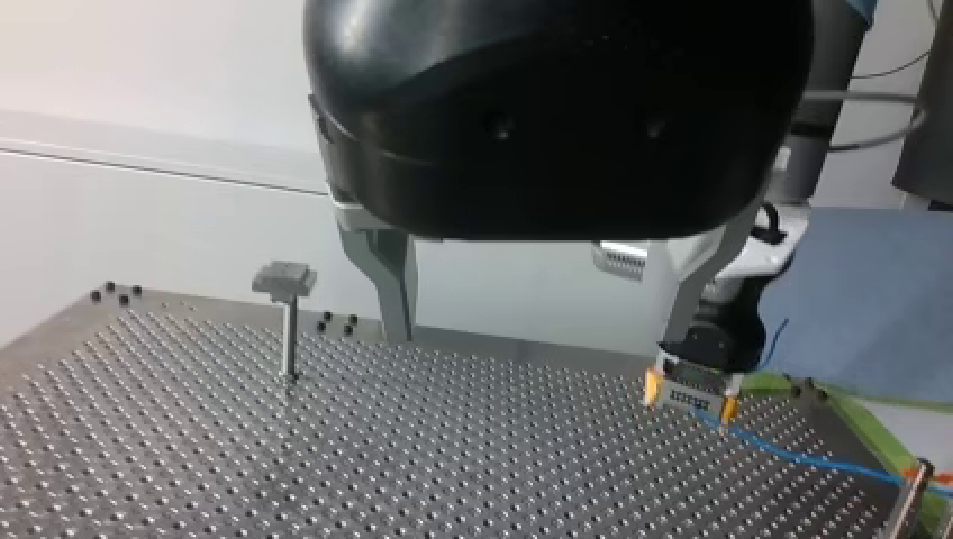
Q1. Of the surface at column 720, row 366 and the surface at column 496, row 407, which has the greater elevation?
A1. surface at column 720, row 366

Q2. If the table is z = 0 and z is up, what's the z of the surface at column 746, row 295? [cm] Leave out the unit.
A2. 18.5

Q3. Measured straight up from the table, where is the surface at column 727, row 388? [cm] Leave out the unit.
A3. 10.8

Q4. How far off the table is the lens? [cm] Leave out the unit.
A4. 31.3

